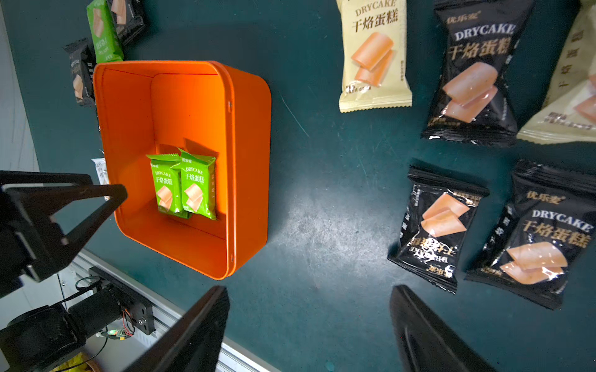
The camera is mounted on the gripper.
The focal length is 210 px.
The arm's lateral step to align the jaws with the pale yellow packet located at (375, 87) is 0.05 m to the right.
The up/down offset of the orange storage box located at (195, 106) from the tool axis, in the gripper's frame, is 0.05 m up.
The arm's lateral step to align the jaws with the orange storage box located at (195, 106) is 0.13 m to the left.
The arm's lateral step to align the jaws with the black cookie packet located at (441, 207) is 0.10 m to the right.
